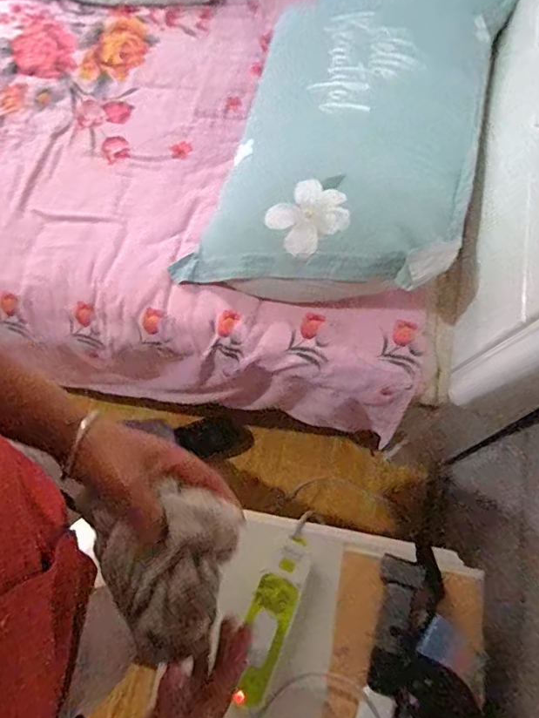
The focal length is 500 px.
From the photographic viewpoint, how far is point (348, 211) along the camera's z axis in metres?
0.670

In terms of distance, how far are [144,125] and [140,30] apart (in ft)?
0.997

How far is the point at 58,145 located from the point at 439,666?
1.085 metres

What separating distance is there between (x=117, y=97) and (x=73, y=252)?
395 mm

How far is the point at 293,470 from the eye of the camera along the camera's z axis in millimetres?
1227

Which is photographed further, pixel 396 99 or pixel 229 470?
pixel 229 470

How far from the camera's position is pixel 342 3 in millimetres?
888

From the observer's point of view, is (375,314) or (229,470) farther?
(229,470)

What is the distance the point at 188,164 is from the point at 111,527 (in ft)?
2.532

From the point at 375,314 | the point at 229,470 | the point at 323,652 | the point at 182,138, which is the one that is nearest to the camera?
the point at 323,652

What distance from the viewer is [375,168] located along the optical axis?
69.9 centimetres

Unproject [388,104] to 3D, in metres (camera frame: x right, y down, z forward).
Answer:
(0.184, -0.391, 0.760)

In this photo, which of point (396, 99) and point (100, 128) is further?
point (100, 128)

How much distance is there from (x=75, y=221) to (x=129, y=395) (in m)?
0.376

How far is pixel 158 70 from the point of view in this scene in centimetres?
106.0

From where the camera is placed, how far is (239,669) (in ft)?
1.378

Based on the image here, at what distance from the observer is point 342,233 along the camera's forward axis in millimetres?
669

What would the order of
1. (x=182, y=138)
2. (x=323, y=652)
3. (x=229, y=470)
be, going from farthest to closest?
1. (x=229, y=470)
2. (x=182, y=138)
3. (x=323, y=652)

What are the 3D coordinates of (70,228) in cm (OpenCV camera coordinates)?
(-36.7, -24.1, 90.6)

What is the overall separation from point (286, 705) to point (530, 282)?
59.8cm

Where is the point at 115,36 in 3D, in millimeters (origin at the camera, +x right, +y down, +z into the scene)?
(-350, -733, 1109)

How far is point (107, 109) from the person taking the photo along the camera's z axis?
1017 millimetres

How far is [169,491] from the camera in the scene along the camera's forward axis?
38.2 centimetres
